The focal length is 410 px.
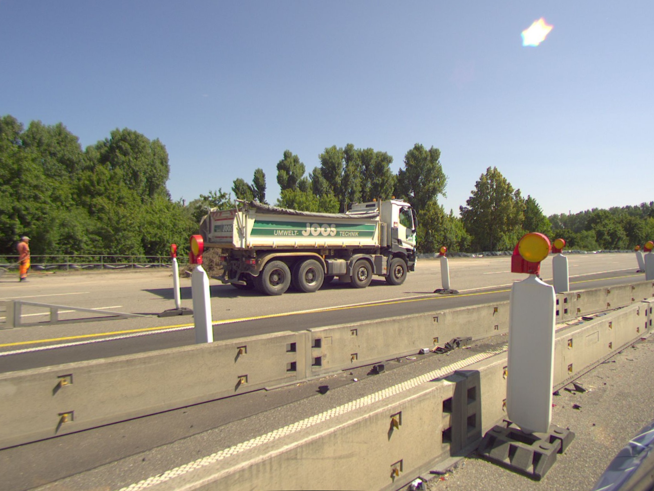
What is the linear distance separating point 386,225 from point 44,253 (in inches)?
858

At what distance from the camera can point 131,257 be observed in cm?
2855

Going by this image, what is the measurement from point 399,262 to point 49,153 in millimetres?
66265

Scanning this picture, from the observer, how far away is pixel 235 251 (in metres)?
13.0

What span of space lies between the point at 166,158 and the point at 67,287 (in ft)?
189

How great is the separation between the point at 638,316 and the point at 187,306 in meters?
9.11

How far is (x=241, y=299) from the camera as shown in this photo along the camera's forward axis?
1154cm

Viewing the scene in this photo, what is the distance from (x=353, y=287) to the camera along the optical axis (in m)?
14.8

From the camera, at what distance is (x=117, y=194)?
33.4 m

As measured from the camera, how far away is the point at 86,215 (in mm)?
30988

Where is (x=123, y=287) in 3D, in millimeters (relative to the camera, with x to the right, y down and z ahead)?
(-7142, 1424, 14081)

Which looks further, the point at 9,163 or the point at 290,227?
the point at 9,163

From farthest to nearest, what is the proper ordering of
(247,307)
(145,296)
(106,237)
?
(106,237), (145,296), (247,307)

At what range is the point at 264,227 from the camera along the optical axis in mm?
12268

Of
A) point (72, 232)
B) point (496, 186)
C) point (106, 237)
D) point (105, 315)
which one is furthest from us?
point (496, 186)

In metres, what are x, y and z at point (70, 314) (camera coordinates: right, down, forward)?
(-5.68, 1.48, 8.88)

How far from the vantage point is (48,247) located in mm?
25100

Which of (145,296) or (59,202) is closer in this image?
(145,296)

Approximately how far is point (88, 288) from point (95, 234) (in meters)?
15.8

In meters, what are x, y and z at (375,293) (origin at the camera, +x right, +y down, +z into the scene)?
(1.58, 1.49, 13.26)

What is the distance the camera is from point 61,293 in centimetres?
1245

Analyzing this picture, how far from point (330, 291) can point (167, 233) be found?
22306 millimetres

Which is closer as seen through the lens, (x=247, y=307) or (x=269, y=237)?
(x=247, y=307)
